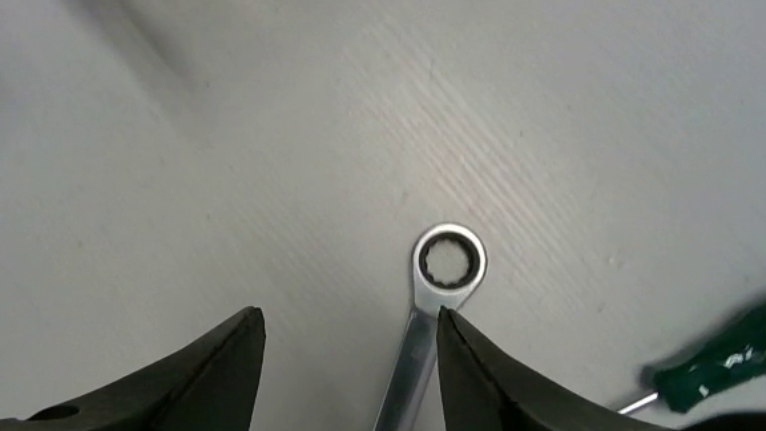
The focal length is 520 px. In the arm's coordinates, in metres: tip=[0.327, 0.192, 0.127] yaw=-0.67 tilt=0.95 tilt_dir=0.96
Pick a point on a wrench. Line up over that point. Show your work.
Wrench: pixel (431, 294)
Spot straight below the gripper: (377, 308)
Error right in the picture ≈ 0.026 m
Error up in the picture ≈ 0.007 m
Picture right, in the arm's axes = (cos(yaw), sin(yaw)) = (cos(-0.67), sin(-0.67)) = (0.784, -0.621)
Picture up, in the arm's axes = (-sin(yaw), cos(yaw)) = (0.621, 0.784)
Move = error right * picture right + error up * picture up = 0.026 * (0.784, -0.621) + 0.007 * (0.621, 0.784) = (0.025, -0.011) m
Target = tip + move = (0.327, 0.192) + (0.025, -0.011) = (0.352, 0.181) m
Distance to move = sqrt(0.025^2 + (-0.011)^2) = 0.027 m
Lined up before moving (within 0.02 m)? 0.027 >= 0.02, so no
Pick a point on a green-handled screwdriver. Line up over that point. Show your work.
Green-handled screwdriver: pixel (757, 346)
Spot straight below the gripper: (377, 308)
Error right in the picture ≈ 0.166 m
Error up in the picture ≈ -0.014 m
Picture right, in the arm's axes = (cos(yaw), sin(yaw)) = (cos(-0.67), sin(-0.67)) = (0.784, -0.621)
Picture up, in the arm's axes = (-sin(yaw), cos(yaw)) = (0.621, 0.784)
Move = error right * picture right + error up * picture up = 0.166 * (0.784, -0.621) + (-0.014) * (0.621, 0.784) = (0.121, -0.114) m
Target = tip + move = (0.327, 0.192) + (0.121, -0.114) = (0.448, 0.078) m
Distance to move = sqrt(0.121^2 + (-0.114)^2) = 0.166 m
Lined up before moving (within 0.02 m)? 0.166 >= 0.02, so no
